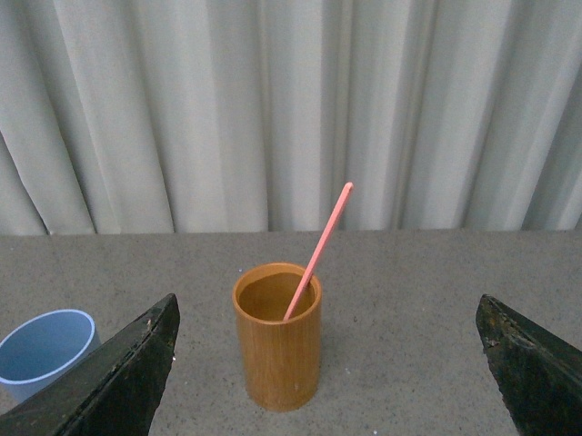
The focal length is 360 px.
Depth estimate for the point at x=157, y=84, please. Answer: Estimated at 0.551 metres.
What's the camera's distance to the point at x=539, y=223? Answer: About 0.693 metres.
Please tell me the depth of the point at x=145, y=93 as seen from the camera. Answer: It's about 0.549 metres away.
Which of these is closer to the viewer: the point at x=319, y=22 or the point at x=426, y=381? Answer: The point at x=426, y=381.
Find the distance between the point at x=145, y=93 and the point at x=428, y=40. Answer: approx 0.437 metres
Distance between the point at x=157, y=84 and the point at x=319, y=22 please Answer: About 0.258 metres apart.
